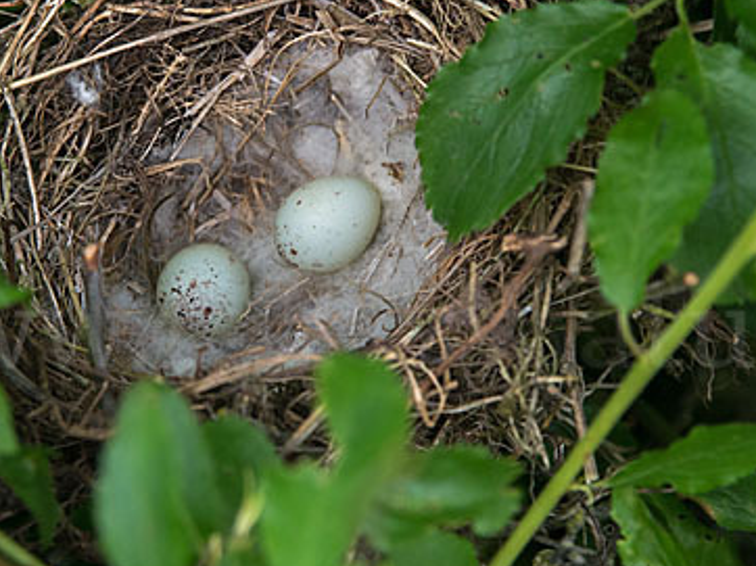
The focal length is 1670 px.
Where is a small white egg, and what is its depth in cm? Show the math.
Pixel: (326, 222)
Edge pixels: (280, 253), (374, 191)
Size in pixels = sqrt((374 - 280)^2 + (253 - 191)^2) = 113 px
True size: about 1.9 cm
Depth = focal length * true size / size in pixels = 1670 * 1.9 / 113 = 28.1 cm
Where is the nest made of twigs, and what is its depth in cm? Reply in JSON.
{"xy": [178, 63], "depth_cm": 27.6}
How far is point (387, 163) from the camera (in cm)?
28.9
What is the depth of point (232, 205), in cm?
29.5
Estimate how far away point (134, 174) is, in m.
0.280
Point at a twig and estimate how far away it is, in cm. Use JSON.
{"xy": [101, 57], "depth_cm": 26.5}
